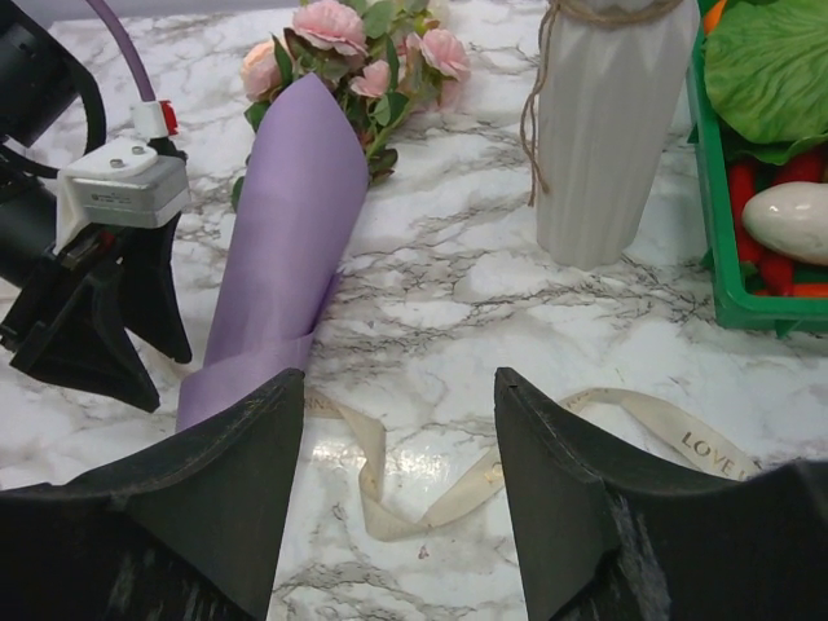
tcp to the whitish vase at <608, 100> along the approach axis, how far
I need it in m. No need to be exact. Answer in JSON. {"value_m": 0.18}
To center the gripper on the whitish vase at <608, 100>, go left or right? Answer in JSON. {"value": "right"}
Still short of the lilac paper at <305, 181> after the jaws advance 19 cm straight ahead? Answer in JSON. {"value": true}
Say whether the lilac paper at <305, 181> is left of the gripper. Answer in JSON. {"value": true}
